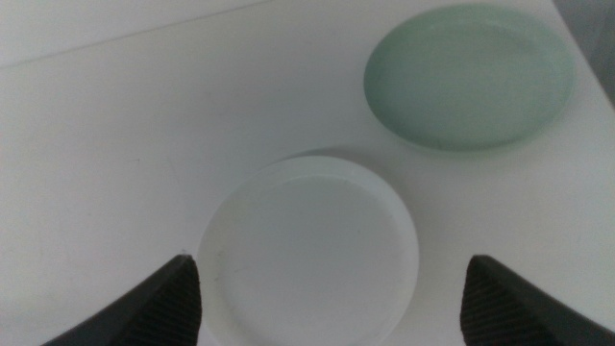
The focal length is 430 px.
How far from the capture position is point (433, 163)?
381mm

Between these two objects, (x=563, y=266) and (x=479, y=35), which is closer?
(x=563, y=266)

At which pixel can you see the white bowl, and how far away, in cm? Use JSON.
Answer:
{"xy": [309, 252], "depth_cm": 36.5}

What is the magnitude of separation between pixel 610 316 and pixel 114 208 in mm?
425

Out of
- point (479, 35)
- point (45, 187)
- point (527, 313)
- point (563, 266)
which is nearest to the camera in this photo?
point (527, 313)

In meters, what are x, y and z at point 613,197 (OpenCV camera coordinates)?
(0.237, 0.017, 0.329)

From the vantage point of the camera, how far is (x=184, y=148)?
459mm

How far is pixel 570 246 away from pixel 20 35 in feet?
2.174

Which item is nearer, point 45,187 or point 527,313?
point 527,313

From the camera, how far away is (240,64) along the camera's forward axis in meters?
0.508

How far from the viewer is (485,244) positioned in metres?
0.334

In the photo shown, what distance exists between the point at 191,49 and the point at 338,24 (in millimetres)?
185

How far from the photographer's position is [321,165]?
40.2cm

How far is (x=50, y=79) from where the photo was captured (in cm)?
57.9

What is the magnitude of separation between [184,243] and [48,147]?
237mm

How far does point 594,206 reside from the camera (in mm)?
329

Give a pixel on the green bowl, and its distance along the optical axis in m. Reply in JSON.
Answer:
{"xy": [469, 74], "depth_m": 0.422}

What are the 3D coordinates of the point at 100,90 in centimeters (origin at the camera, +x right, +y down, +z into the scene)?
(-24.9, -10.5, 54.2)

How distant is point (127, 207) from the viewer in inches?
17.11
